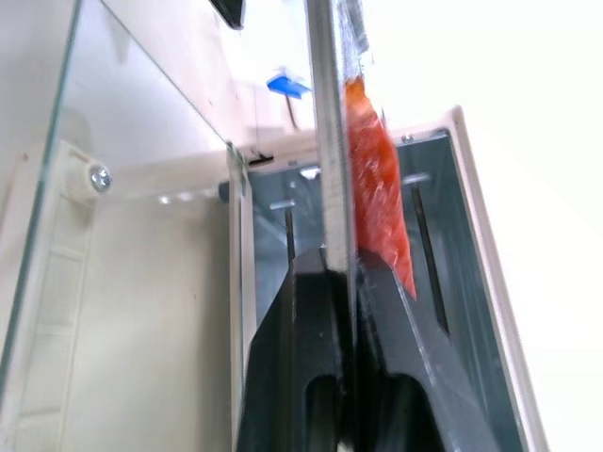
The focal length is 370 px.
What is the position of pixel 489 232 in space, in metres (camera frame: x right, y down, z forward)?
(0.114, 0.004, 0.218)

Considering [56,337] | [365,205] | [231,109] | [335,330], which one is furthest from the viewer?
[231,109]

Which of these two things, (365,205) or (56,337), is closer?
(365,205)

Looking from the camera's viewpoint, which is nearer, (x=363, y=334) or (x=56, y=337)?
(x=363, y=334)

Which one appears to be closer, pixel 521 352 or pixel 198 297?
pixel 521 352

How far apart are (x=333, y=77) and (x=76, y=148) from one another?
0.590 feet

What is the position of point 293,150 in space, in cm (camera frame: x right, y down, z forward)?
(-0.2, -5.5, 27.1)

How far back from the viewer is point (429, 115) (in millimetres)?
258

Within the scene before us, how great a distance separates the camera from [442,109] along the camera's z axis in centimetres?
25.3

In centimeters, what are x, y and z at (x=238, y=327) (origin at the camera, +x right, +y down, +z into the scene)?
(-3.7, 6.5, 23.7)

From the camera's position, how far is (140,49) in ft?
0.919

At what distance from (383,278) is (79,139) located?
0.195 metres

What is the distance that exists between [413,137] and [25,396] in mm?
259

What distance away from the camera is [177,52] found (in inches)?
13.36

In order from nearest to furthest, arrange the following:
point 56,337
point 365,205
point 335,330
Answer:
point 335,330 → point 365,205 → point 56,337

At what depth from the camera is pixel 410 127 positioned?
26.3cm

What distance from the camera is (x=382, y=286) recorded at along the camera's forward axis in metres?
0.067

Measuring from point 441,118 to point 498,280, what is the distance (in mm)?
114

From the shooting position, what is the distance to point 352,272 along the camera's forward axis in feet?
0.222

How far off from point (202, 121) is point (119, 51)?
0.366 ft

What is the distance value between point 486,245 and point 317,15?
0.192 m

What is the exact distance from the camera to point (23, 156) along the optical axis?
167 mm

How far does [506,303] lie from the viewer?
0.204 metres
